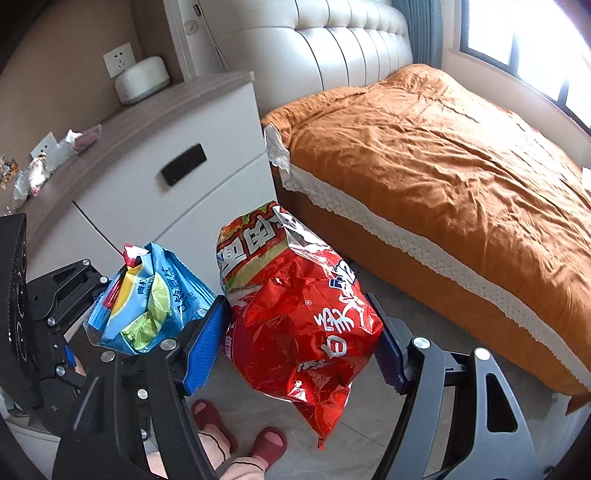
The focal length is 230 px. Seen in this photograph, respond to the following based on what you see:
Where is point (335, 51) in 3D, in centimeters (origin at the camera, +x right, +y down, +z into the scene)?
(15.9, -74.5, 63.8)

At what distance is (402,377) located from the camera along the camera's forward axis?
0.060 meters

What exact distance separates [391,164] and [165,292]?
570 millimetres

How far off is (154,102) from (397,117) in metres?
0.778

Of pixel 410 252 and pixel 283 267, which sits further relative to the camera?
pixel 410 252

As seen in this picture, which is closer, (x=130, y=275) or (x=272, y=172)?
(x=130, y=275)

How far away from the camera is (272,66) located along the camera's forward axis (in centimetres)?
52.5

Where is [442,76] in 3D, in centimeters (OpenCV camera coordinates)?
(97.6, -109.4, 95.0)

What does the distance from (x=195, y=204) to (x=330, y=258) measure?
323 mm

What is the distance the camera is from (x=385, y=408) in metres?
0.594

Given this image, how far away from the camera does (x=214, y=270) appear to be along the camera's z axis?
0.482 m

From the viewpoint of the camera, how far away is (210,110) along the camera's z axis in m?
0.284

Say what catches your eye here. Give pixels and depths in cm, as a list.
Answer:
- orange cover (443, 166): 52.2 cm
- white nightstand (155, 206): 29.5 cm
- big red snack bag (295, 325): 8.5 cm
- white box (142, 79): 31.3 cm

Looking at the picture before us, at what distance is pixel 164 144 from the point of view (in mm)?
257

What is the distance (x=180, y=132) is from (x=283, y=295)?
0.967 feet

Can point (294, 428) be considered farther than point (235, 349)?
Yes

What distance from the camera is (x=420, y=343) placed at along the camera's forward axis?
6.9cm

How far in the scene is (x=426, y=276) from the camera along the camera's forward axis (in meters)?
0.584
